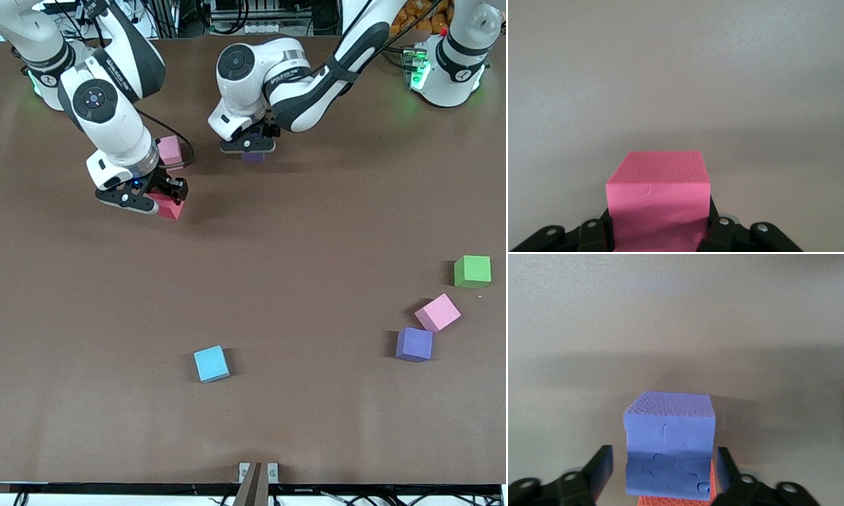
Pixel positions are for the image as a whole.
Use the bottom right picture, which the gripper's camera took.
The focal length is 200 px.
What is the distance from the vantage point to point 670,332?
0.16 metres

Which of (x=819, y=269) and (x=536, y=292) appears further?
(x=536, y=292)

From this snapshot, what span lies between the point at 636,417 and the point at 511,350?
0.485ft

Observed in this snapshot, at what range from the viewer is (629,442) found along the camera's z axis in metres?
0.12

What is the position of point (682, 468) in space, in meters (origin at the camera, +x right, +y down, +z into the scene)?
(0.003, 0.052, 0.122)

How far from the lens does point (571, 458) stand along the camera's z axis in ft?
0.71

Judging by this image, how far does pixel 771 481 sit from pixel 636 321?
202 millimetres

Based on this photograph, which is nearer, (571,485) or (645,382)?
(571,485)

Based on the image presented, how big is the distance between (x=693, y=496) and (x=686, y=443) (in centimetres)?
3.2

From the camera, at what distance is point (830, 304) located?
0.485 ft

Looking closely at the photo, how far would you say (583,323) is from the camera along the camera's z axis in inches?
6.55

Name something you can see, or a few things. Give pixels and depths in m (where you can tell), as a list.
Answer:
- purple block (668, 453): 0.122 m
- orange block (673, 501)

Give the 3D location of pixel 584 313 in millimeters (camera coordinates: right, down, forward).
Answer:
(-75, -56, 163)

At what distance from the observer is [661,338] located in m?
0.16

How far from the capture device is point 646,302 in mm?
156

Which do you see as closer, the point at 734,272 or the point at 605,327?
the point at 734,272

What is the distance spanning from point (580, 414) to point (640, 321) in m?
0.11

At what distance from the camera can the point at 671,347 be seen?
166 mm
